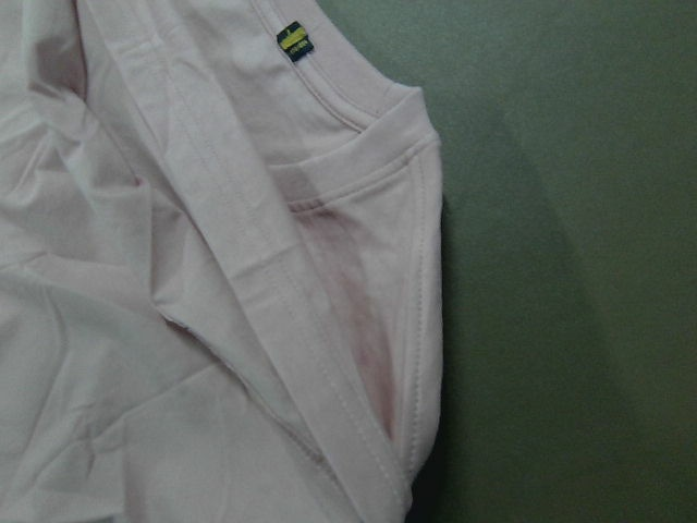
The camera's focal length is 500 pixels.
Between point [670, 229] and point [118, 321], the greater distance from the camera belongs to point [118, 321].
Point [429, 452] lies at roughly 18.5 cm from the camera.
Between point [320, 226] and point [323, 380], the more distant from the lens is point [320, 226].
